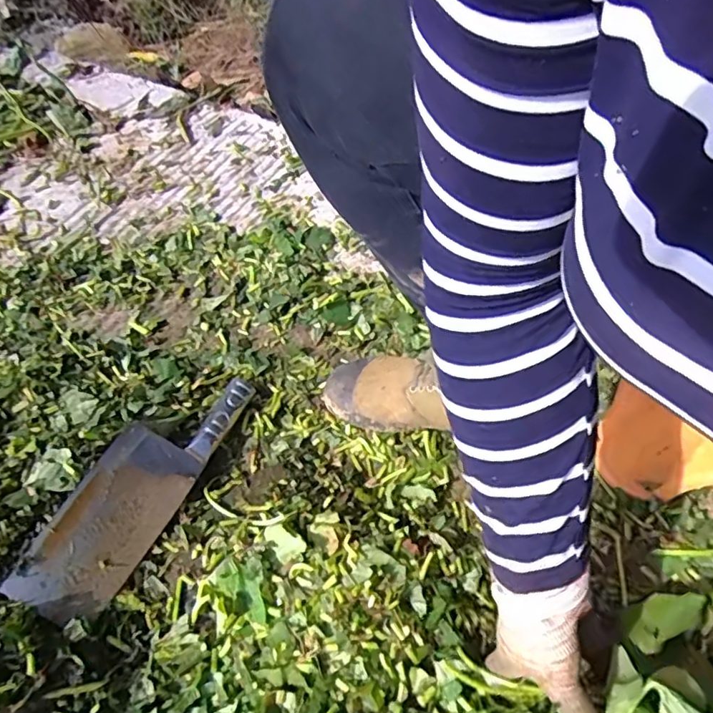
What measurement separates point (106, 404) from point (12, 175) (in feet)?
1.863

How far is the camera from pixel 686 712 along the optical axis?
390mm

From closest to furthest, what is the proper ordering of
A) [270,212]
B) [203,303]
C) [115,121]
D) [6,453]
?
1. [6,453]
2. [203,303]
3. [270,212]
4. [115,121]

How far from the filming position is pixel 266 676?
1.491 feet

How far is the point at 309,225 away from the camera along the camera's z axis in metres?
0.868

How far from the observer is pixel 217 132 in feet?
3.421

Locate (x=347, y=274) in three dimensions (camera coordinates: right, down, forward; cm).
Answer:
(-1.3, -11.7, 80.2)

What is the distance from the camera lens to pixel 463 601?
1.691 ft

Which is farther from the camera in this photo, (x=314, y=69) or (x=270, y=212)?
(x=270, y=212)

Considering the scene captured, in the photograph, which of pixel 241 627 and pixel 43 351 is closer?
pixel 241 627

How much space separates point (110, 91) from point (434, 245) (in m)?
1.069

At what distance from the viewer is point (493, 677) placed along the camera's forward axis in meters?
0.447

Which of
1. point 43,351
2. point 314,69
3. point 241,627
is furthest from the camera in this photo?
point 43,351

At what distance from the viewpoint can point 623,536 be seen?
0.565 meters

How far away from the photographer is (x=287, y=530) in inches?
20.91

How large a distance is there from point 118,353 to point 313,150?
0.417 meters

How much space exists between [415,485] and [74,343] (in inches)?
18.17

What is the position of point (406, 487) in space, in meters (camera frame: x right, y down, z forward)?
(0.053, 0.141, 0.599)

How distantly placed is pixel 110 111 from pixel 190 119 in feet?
0.515

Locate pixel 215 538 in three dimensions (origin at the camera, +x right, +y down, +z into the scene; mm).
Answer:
(-141, 181, 549)

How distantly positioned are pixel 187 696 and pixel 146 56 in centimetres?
163.4

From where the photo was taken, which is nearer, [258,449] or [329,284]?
[258,449]

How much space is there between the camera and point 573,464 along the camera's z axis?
345 mm
